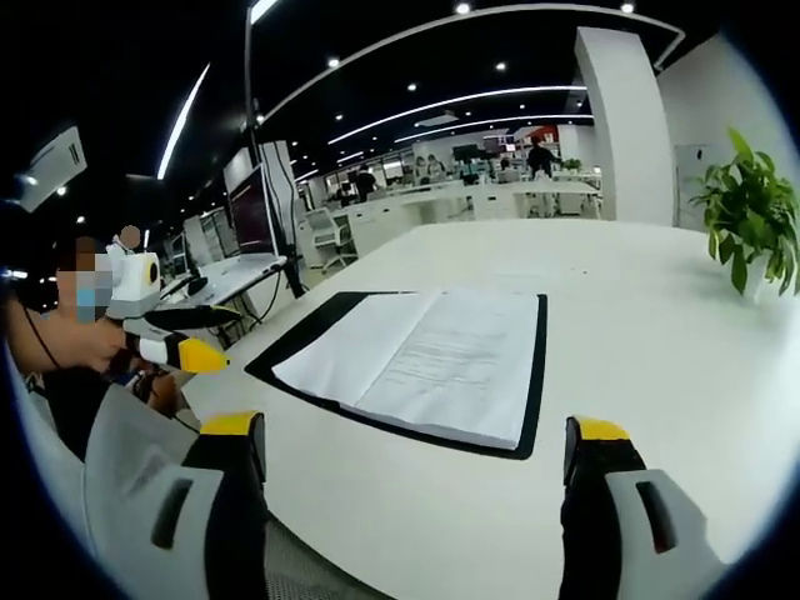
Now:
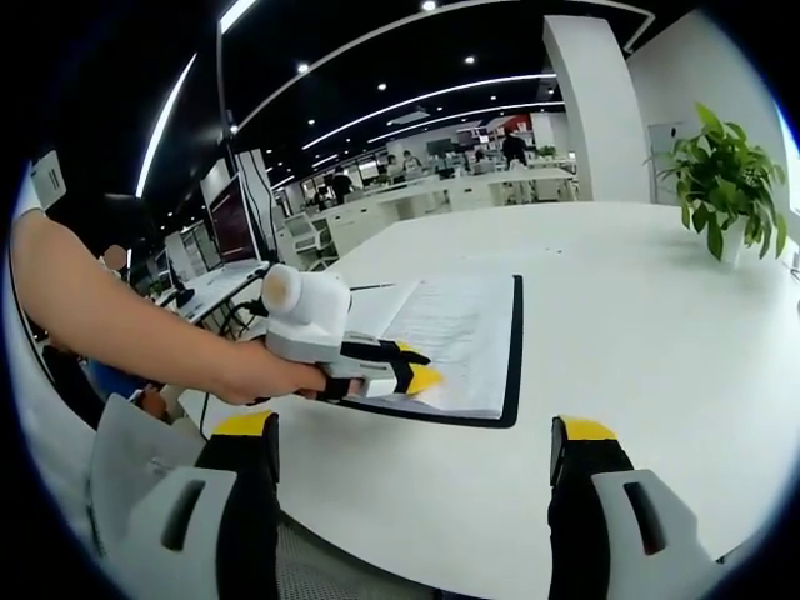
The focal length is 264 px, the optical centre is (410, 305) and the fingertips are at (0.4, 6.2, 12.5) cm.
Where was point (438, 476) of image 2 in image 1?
[447, 503]
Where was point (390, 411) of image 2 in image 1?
[403, 430]
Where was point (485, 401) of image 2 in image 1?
[503, 429]
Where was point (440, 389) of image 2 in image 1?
[457, 410]
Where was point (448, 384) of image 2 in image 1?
[465, 406]
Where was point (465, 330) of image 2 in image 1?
[487, 351]
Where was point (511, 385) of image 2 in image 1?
[530, 413]
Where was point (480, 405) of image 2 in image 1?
[497, 432]
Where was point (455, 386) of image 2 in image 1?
[473, 409]
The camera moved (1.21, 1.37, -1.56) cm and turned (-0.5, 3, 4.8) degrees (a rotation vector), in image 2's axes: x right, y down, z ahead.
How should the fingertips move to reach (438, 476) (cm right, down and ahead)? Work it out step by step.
In image 1: (447, 503)
Lens distortion: too large to triangulate
Depth by eye ~ 19.6 cm
Right of the camera ~ 2.4 cm
Down from the camera ~ 15.0 cm
From the fingertips = (right, down, depth) - fingertips = (2.4, 15.0, 19.6) - (0.4, 6.2, 12.5) = (2.0, 8.8, 7.1) cm
If I closed now, would that point be between the fingertips? no
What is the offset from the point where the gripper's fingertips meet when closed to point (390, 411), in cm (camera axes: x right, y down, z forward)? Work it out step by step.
In image 1: (403, 430)
Lens distortion: too large to triangulate
Depth by eye ~ 27.7 cm
Right of the camera ~ -2.2 cm
Down from the camera ~ 11.8 cm
From the fingertips = (right, down, depth) - fingertips = (-2.2, 11.8, 27.7) - (0.4, 6.2, 12.5) = (-2.6, 5.6, 15.2) cm
If I closed now, would that point be between the fingertips? no
